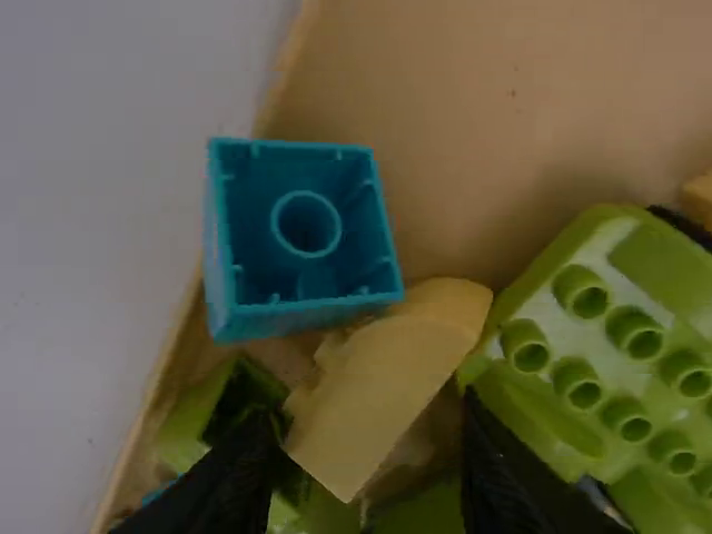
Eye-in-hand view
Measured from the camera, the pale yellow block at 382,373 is 3 in away.
